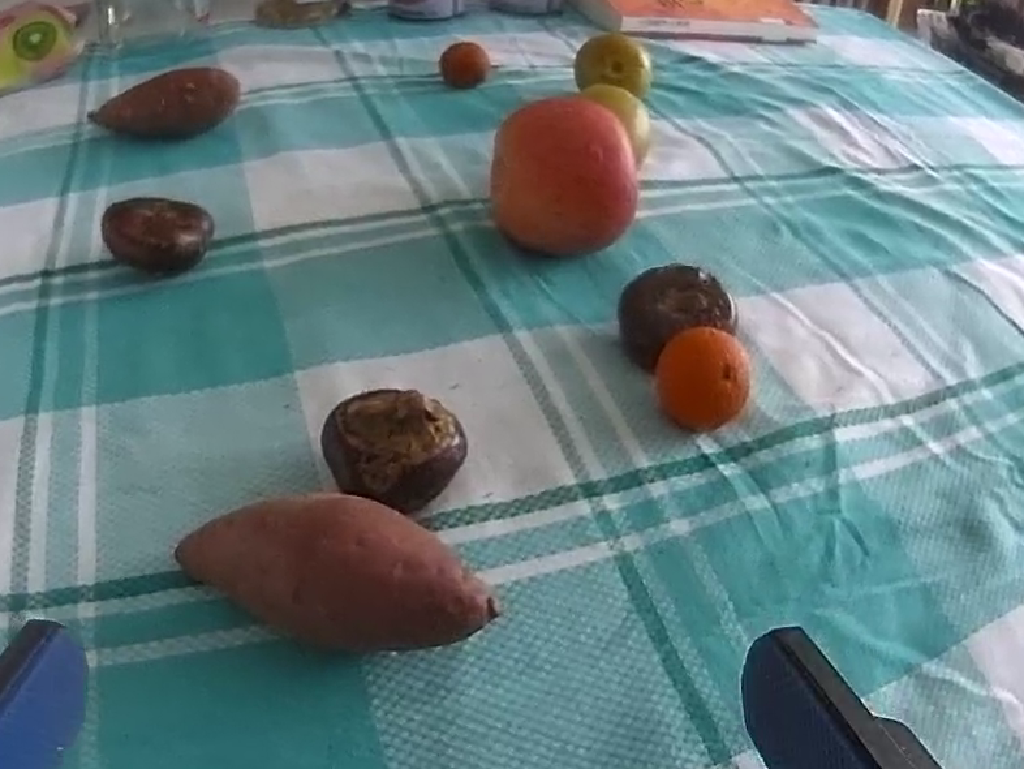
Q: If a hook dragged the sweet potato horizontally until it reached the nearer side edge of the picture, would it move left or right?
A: left
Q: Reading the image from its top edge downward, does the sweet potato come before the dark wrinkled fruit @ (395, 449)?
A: no
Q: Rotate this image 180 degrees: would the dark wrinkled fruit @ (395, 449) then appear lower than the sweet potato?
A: yes
